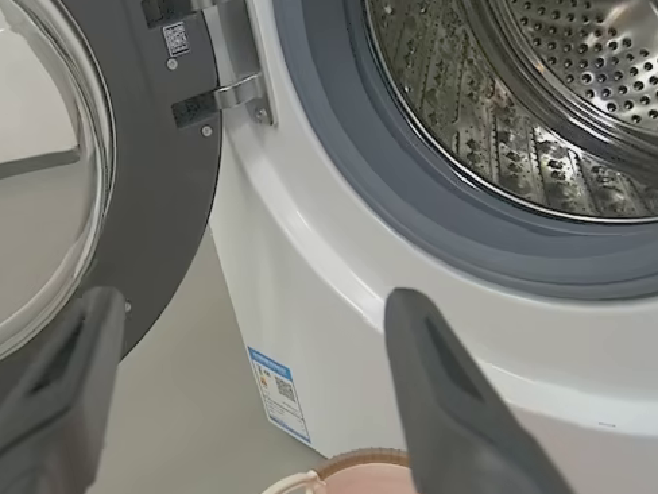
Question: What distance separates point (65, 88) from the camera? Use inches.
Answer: 15.1 in

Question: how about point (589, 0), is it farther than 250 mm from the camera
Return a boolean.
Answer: true

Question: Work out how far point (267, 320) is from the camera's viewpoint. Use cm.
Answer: 60.0 cm

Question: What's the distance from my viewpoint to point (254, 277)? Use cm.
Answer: 57.8 cm

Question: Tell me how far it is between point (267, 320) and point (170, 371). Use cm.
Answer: 28.9 cm

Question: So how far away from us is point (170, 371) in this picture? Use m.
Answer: 0.831 m

